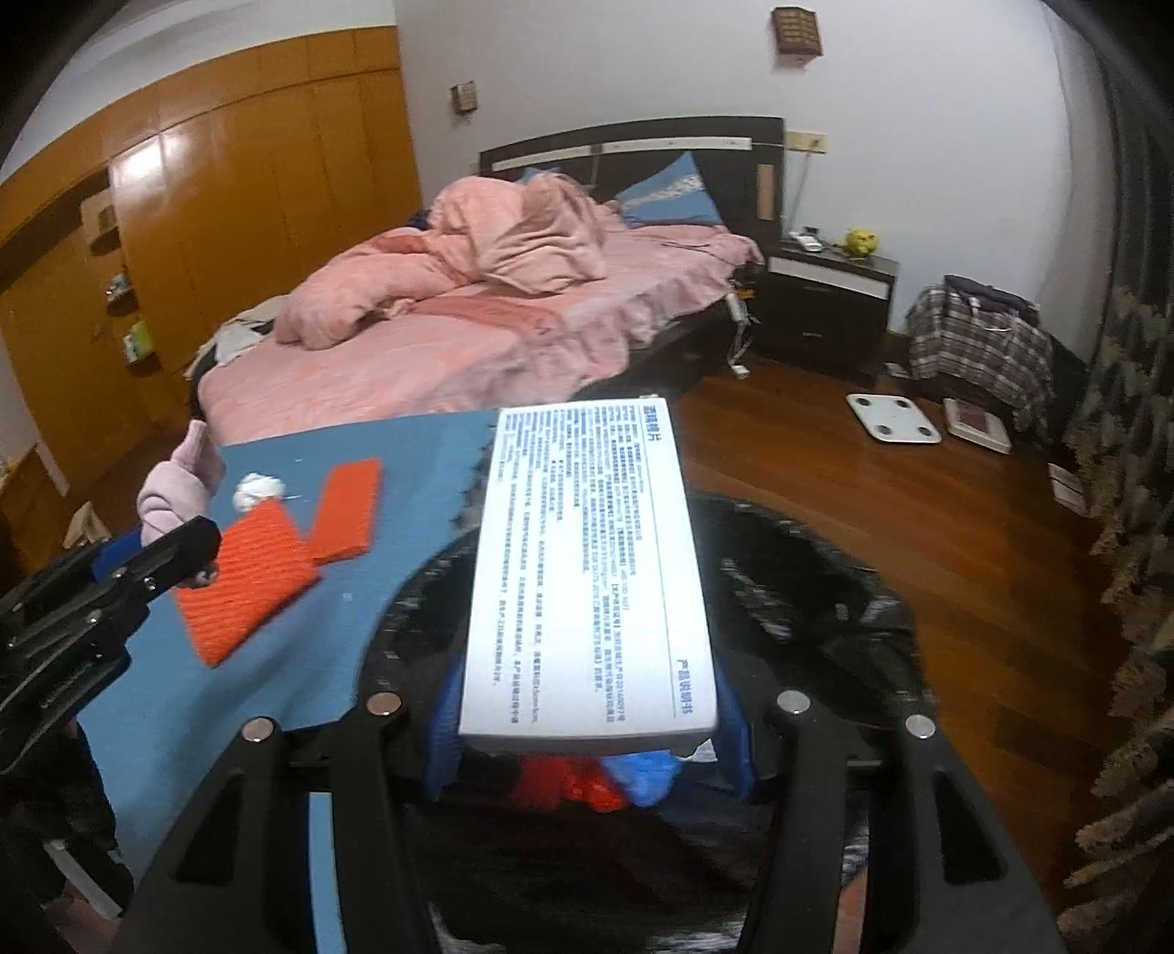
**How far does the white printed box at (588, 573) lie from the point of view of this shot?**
10.5 centimetres, roughly.

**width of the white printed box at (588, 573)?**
Looks like 5.3 centimetres.

